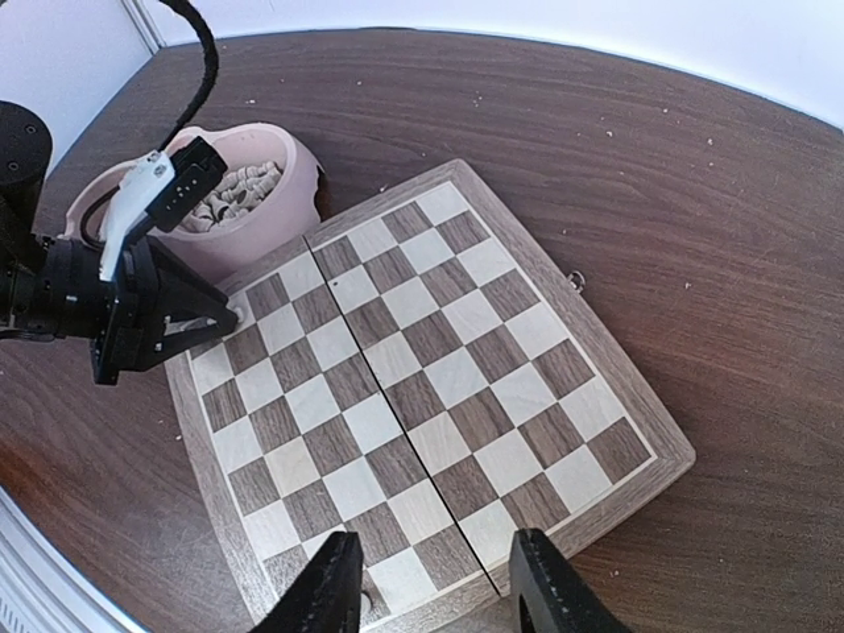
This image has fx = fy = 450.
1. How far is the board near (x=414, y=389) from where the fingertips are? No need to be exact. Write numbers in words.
Eighteen centimetres
